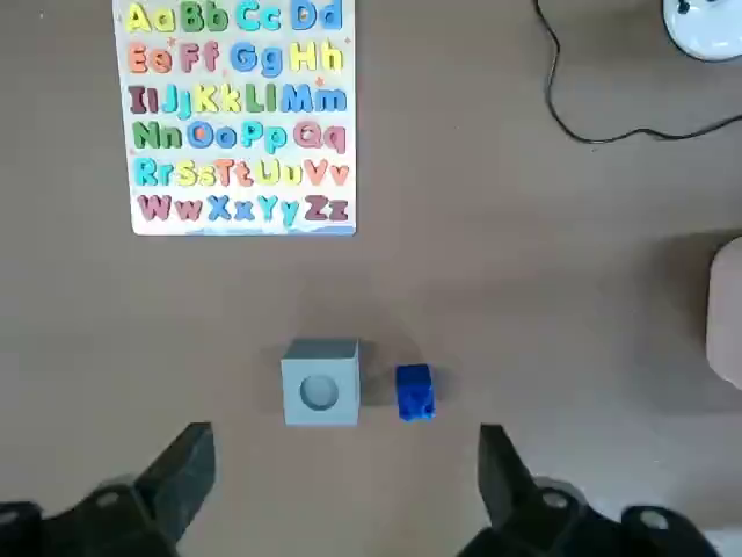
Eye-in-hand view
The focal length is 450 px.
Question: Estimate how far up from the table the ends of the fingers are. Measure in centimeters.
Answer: 45.2 centimeters

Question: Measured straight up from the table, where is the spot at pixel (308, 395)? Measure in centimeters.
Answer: 6.5 centimeters

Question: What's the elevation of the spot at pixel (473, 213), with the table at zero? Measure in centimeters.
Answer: 0.0 centimeters

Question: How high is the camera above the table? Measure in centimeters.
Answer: 59.6 centimeters

